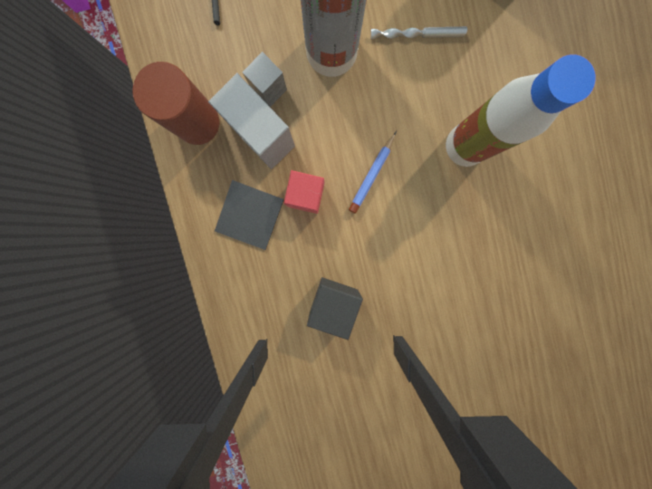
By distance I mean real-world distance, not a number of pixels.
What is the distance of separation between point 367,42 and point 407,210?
0.19m

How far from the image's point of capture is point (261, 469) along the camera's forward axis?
0.924ft

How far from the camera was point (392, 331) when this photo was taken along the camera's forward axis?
10.80 inches

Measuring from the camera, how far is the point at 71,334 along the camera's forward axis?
400 mm

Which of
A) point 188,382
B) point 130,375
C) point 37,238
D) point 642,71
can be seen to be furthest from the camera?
point 188,382

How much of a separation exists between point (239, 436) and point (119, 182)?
625mm

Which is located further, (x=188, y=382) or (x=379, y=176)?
(x=188, y=382)

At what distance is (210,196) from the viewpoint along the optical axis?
0.878 feet

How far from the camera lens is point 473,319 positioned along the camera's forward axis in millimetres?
274

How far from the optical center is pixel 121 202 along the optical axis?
0.57 m

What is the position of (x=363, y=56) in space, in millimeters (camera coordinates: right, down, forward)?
(41, -204, 261)

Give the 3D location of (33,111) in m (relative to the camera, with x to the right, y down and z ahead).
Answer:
(-0.526, -0.238, 0.431)

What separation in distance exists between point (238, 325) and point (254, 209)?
0.13 m

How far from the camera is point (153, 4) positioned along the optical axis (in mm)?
258

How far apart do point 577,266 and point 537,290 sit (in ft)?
0.17

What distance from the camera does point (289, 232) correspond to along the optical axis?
269mm
